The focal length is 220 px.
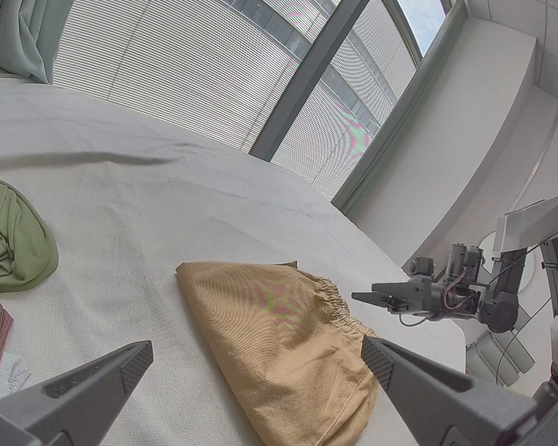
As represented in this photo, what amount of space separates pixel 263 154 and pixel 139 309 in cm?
135.7

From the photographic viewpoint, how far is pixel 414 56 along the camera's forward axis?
169.8 cm

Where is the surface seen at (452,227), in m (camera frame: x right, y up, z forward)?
(1.807, -0.031, 2.033)

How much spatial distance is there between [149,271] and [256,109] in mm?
1324

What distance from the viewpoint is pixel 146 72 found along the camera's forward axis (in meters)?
0.82

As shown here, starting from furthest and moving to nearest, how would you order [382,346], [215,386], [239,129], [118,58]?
[239,129], [118,58], [215,386], [382,346]

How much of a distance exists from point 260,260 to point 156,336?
0.793 feet

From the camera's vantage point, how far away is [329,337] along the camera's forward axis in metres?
0.28

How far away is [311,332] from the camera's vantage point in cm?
28.1

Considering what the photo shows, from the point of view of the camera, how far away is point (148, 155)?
491 millimetres

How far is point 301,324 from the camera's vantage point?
0.28m

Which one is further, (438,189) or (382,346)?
(438,189)

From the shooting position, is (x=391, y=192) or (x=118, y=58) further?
(x=391, y=192)

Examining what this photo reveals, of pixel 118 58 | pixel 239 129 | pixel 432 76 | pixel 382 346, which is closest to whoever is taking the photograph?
pixel 382 346

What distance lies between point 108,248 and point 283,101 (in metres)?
1.42

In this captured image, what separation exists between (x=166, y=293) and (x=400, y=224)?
203.4 centimetres

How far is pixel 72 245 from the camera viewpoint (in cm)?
19.3

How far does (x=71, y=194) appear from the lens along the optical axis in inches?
9.55

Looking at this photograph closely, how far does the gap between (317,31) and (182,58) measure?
0.91 meters

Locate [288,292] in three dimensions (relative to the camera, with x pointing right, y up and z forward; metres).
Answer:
(0.014, -0.098, 0.309)

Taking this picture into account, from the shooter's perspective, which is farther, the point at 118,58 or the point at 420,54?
the point at 420,54

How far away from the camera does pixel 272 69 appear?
1.21 meters

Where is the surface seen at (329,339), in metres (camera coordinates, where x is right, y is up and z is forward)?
(0.070, -0.156, 0.279)
